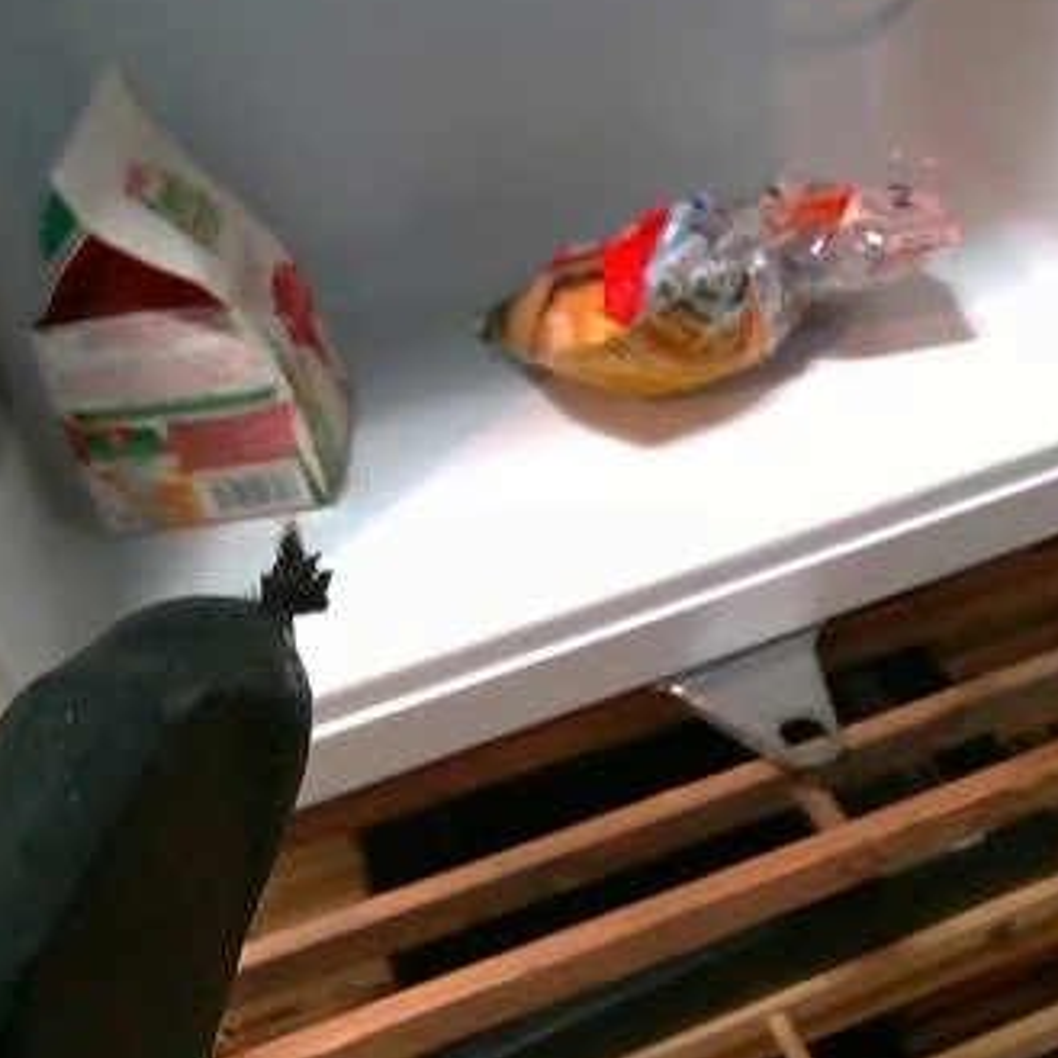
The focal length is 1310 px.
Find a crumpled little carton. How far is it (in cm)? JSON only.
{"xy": [168, 342], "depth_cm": 34.3}
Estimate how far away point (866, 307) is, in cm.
43.5
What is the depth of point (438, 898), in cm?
32.2
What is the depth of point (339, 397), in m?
0.412
